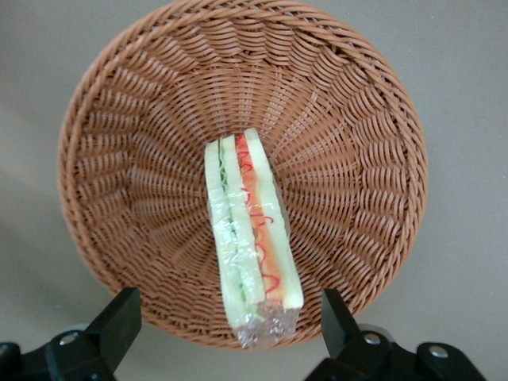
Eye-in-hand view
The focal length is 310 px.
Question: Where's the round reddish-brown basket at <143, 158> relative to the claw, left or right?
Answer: Left.

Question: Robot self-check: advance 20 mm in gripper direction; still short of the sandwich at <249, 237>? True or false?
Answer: True.

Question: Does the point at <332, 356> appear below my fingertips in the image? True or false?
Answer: True.

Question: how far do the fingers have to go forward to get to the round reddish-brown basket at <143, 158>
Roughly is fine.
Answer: Approximately 0.13 m.

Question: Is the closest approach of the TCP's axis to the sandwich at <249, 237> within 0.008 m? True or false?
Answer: False.

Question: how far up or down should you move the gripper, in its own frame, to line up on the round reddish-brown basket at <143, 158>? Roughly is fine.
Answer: 0.06 m up.

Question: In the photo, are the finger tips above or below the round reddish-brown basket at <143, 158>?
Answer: Below.

